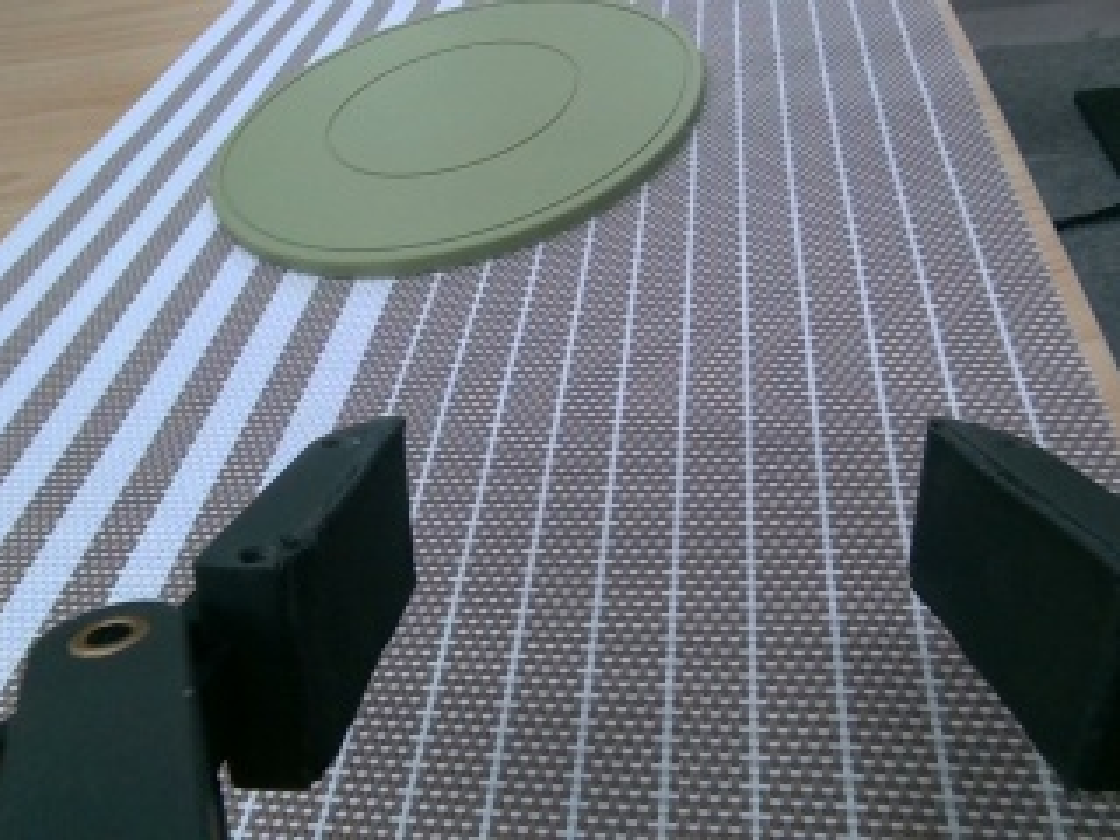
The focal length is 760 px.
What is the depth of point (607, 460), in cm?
14.9
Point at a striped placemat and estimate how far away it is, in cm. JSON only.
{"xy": [670, 670], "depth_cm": 12.0}
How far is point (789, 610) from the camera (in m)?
0.123
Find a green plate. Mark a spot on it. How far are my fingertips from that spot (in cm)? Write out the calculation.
Where the fingertips would meet: pixel (660, 463), depth ≈ 11.2 cm
Green plate: pixel (460, 134), depth ≈ 23.3 cm
Forward = object depth − fingertip depth = 23.3 − 11.2 = 12.1 cm
Right of the fingertips ≈ -5.2 cm
Down from the fingertips ≈ -9.4 cm
Total distance = √(forward² + right² + down²) = √(12.1² + (-5.2)² + (-9.4)²) = 16.2 cm
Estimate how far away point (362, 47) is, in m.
0.291
